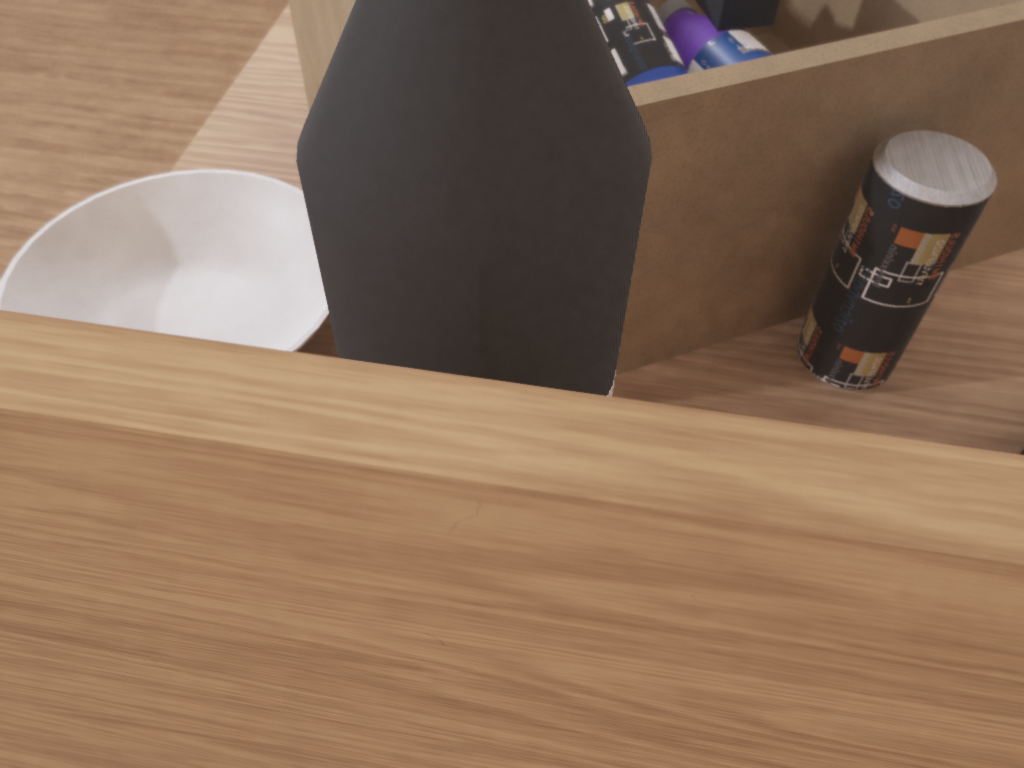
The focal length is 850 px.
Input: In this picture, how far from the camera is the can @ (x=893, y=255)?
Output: 15.3 inches from the camera.
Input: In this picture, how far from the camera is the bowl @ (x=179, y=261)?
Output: Roughly 20.2 inches.
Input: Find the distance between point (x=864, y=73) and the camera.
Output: Its depth is about 14.6 inches.
